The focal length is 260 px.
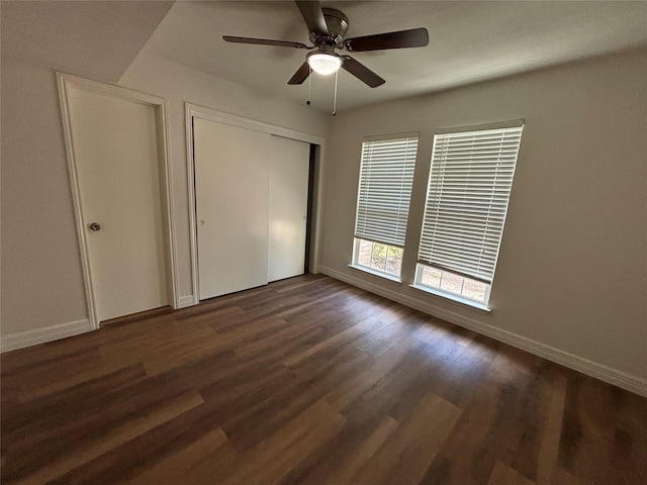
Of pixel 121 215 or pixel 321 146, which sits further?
pixel 321 146

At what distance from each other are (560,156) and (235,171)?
3.15 metres

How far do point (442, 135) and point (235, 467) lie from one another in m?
3.25

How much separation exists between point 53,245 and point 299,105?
2.96 m

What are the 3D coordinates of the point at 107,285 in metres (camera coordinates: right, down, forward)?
(-2.07, 0.41, 2.46)

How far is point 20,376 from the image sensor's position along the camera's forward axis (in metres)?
1.76

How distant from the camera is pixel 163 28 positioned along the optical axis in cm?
187

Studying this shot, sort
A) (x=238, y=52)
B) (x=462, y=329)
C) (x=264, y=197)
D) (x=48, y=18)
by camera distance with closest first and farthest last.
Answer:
(x=48, y=18)
(x=238, y=52)
(x=462, y=329)
(x=264, y=197)

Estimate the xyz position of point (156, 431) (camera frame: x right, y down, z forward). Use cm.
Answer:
(-94, 106, 143)

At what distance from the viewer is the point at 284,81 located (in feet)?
8.84

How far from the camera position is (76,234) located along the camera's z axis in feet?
7.08

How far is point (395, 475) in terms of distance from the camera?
4.22ft

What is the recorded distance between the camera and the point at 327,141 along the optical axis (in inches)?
153

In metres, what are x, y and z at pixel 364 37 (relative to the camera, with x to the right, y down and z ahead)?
(0.24, -1.19, 1.49)

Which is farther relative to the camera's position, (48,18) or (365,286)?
(365,286)

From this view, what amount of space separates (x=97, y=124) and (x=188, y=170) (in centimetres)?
75

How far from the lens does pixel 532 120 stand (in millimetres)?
2232

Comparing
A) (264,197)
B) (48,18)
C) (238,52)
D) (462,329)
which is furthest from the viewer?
(264,197)

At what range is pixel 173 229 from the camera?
266 cm

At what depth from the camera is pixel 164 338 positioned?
2.28m

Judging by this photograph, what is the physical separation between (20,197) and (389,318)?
3.37 meters

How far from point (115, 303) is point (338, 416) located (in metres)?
2.39

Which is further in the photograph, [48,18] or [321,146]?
[321,146]
